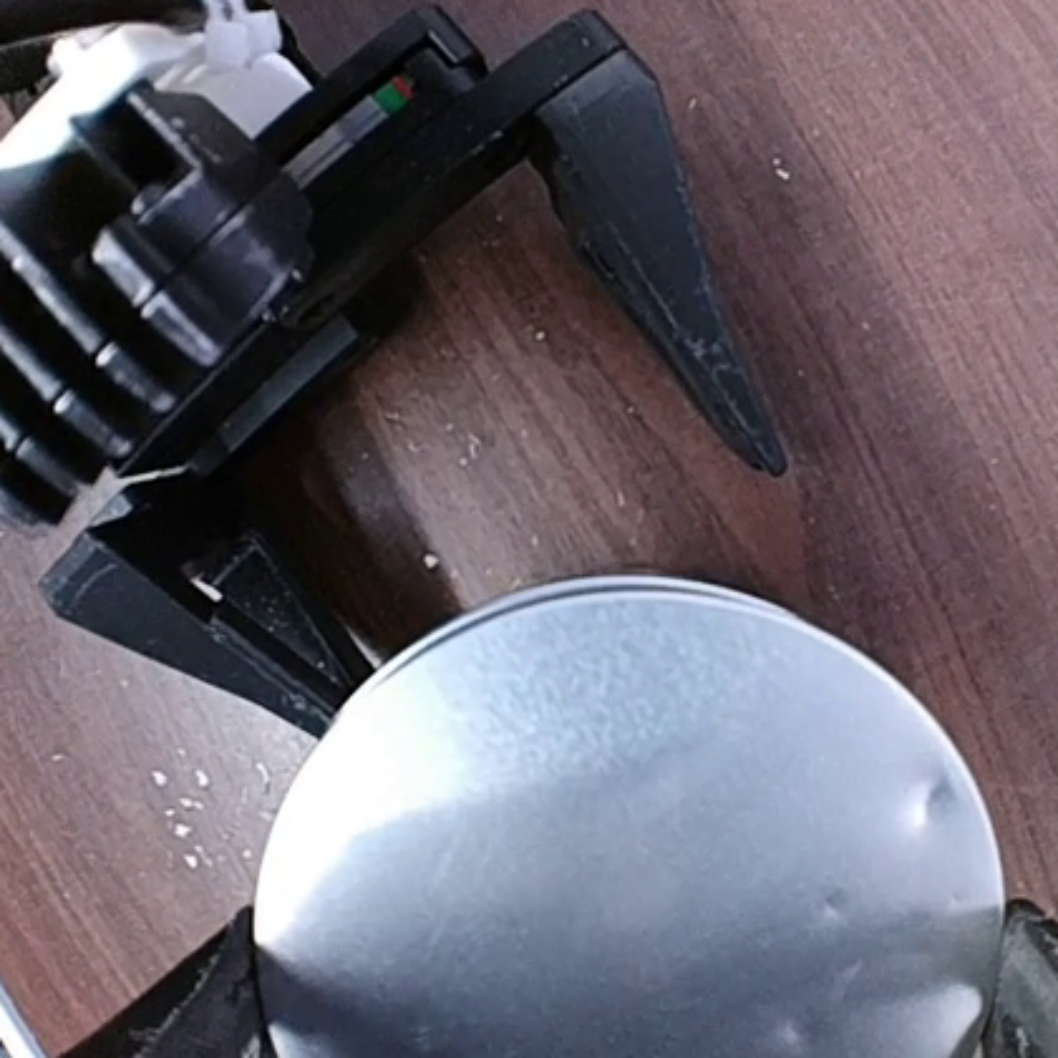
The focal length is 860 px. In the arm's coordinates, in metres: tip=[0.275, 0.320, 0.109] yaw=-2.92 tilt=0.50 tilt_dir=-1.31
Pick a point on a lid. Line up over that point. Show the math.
Lid: pixel (625, 882)
Where the gripper would land: (638, 965)
Offset right in the image ≈ -0.001 m
Offset up in the image ≈ 0.015 m
Image right, in the arm's axes = (cos(yaw), sin(yaw)) = (cos(-2.92), sin(-2.92)) = (-0.976, -0.220)
Image up, in the arm's axes = (-sin(yaw), cos(yaw)) = (0.220, -0.976)
Move = offset right × image right + offset up × image up = -0.001 × (-0.976, -0.220) + 0.015 × (0.220, -0.976) = (0.004, -0.014) m
Goal = tip + move = (0.275, 0.320) + (0.004, -0.014) = (0.279, 0.306) m
Length of the move = √(0.004² + (-0.014)²) = 0.015 m
Already lined up (within 0.02 m)? 0.015 < 0.02, so yes
